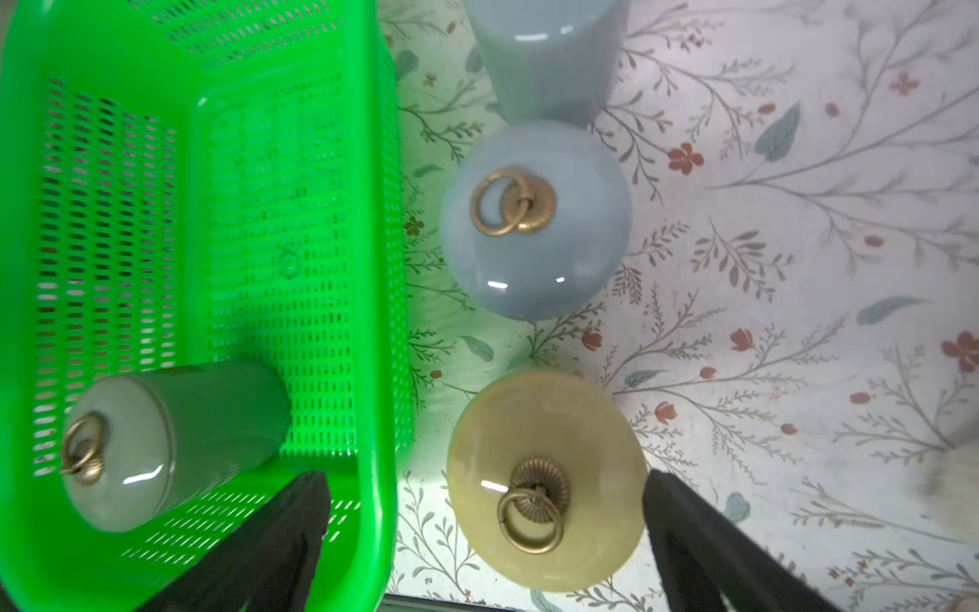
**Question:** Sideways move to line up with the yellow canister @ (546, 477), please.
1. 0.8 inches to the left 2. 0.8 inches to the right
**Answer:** 2.

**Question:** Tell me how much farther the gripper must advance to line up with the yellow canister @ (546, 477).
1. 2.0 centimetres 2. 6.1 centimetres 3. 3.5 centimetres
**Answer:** 1.

